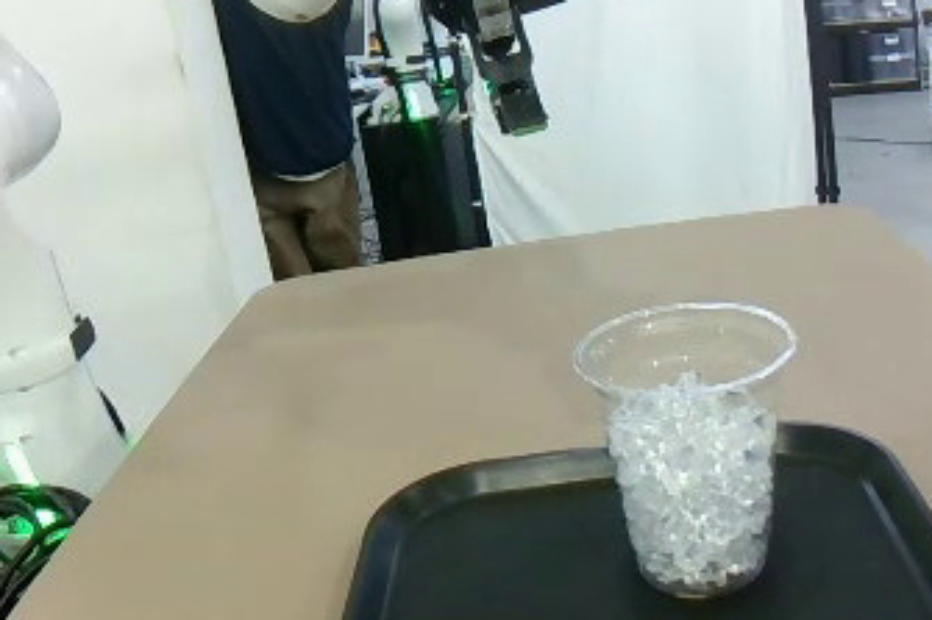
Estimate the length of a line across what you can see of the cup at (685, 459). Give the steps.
Physical size ≈ 12.7 cm
Edge pixels: (685, 304), (685, 596)
Size in the image = 596 - 304 = 292 px
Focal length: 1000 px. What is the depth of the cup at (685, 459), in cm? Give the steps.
Distance = focal length * physical size / size in the image = 1000 * 12.7 / 292 = 43.5 cm
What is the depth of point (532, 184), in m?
2.607
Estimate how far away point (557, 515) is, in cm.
49.9
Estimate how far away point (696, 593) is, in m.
0.417
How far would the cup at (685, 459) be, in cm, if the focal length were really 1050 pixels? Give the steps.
Distance = focal length * physical size / size in the image = 1050 * 12.7 / 292 = 45.7 cm
